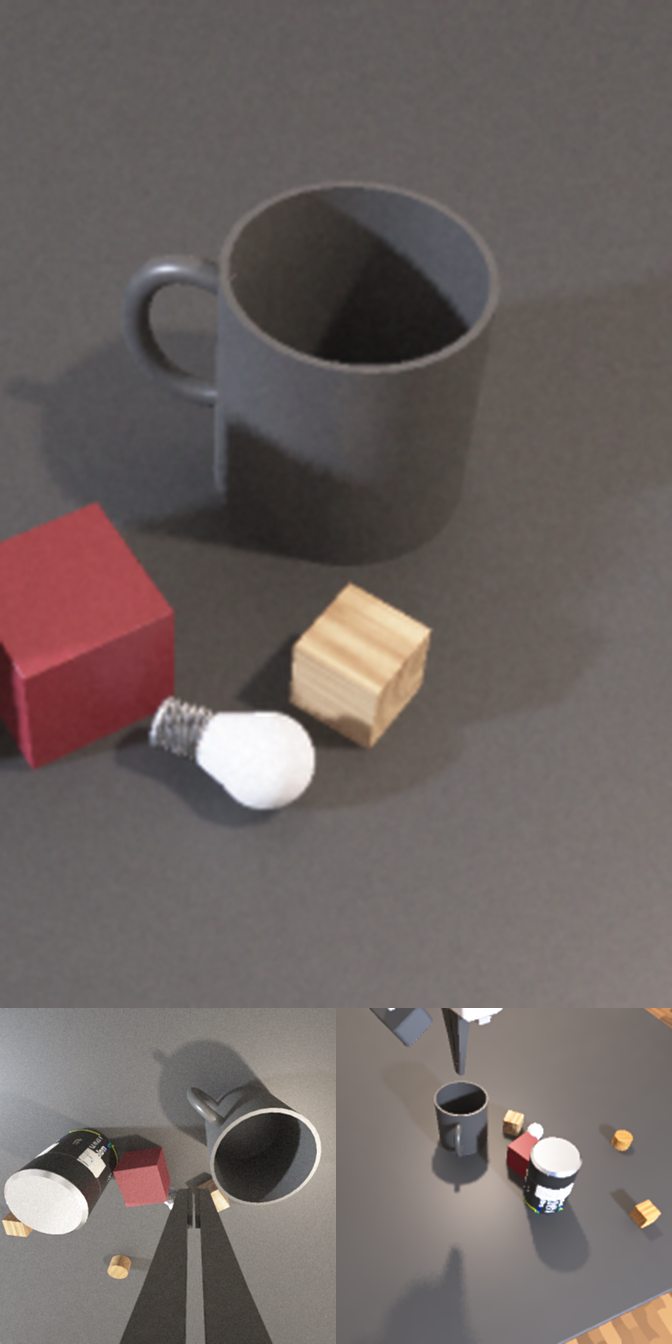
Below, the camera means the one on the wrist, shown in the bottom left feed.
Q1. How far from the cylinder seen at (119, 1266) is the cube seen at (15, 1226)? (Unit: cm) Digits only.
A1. 16.3

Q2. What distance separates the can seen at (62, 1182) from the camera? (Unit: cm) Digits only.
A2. 20.4

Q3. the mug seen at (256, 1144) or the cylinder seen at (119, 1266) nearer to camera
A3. mug

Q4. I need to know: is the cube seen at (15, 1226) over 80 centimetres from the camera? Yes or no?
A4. No.

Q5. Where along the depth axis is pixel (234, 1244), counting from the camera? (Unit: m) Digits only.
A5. 0.373

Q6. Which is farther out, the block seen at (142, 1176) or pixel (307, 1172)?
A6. block seen at (142, 1176)

